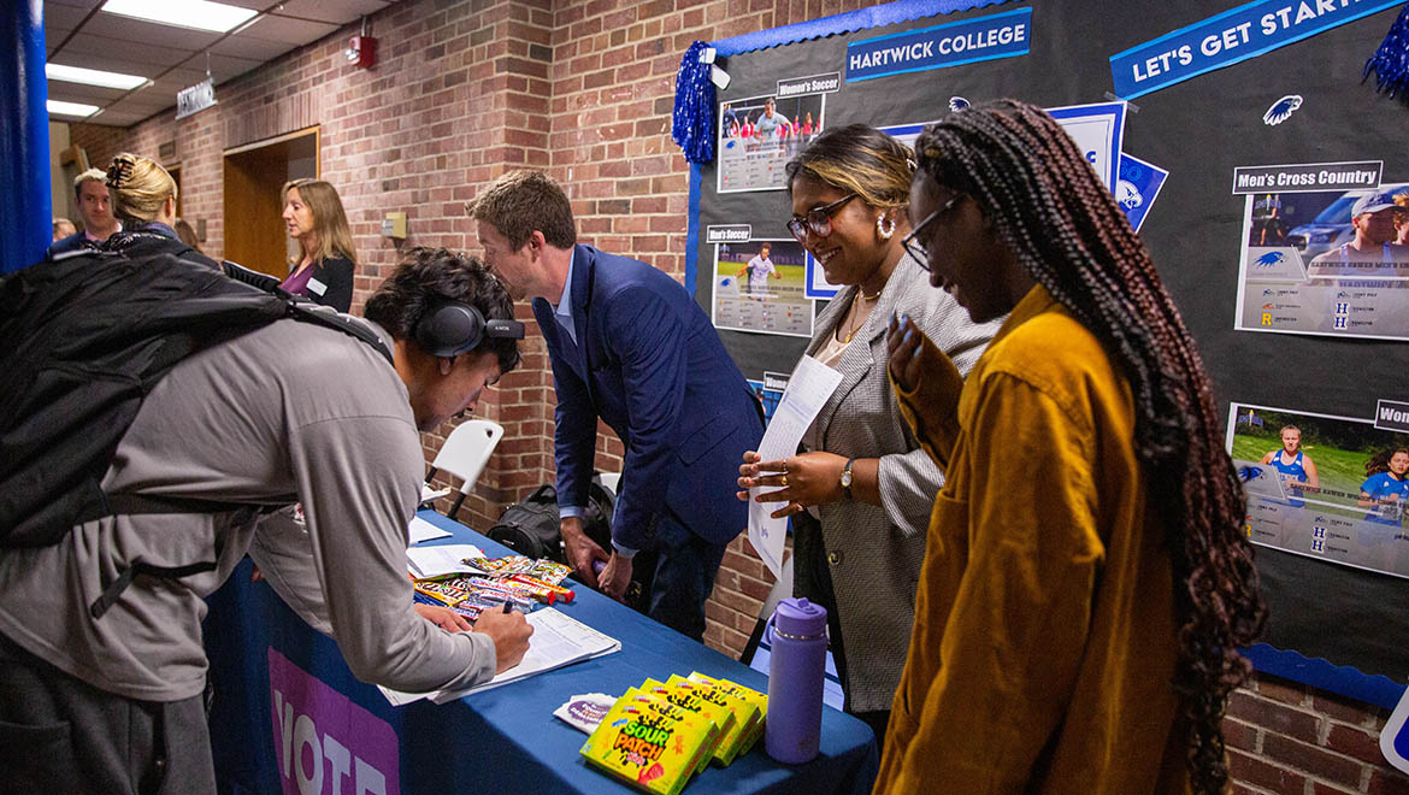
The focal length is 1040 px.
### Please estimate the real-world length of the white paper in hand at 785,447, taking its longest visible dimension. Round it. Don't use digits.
thirty centimetres

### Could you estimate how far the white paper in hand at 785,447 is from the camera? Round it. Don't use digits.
one hundred fifty-three centimetres

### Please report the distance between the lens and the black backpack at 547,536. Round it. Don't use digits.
two hundred twenty-six centimetres

